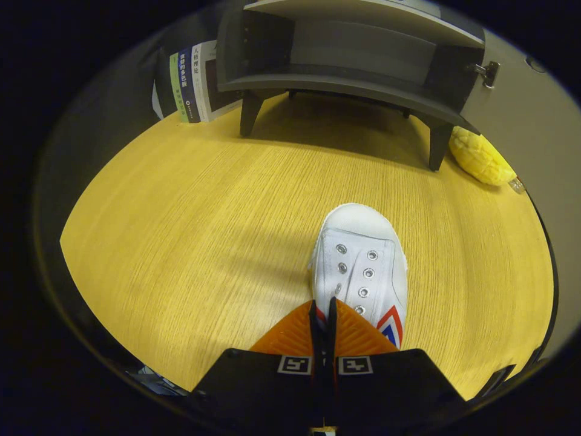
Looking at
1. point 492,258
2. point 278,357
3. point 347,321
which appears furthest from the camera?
point 492,258

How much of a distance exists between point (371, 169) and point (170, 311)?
0.336 meters

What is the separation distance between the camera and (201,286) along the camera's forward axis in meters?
0.175

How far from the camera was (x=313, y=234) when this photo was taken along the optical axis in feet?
0.682

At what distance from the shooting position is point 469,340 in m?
0.112

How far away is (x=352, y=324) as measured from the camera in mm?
101

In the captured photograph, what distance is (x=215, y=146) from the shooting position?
308 mm

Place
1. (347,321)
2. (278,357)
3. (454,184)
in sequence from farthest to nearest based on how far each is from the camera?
(454,184) → (347,321) → (278,357)

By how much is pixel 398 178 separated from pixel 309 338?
0.271 metres

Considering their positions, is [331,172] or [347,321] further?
[331,172]

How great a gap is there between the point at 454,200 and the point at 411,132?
22.3 cm

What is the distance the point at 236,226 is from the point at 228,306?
9.7 centimetres

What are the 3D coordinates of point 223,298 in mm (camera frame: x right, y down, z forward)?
(-68, 85, 169)

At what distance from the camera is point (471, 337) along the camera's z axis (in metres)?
0.113

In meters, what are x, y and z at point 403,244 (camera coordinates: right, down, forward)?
(0.130, 0.035, 0.201)

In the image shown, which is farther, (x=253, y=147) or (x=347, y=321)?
(x=253, y=147)

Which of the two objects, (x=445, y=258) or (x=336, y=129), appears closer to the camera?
(x=445, y=258)

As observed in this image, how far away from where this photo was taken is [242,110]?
0.279 meters

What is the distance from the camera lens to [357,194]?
242 millimetres

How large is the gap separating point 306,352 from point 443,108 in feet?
1.093

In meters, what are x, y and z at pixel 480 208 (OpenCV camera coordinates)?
(0.310, -0.023, 0.217)

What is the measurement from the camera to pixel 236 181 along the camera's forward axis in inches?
10.01

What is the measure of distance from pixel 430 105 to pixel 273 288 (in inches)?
12.10
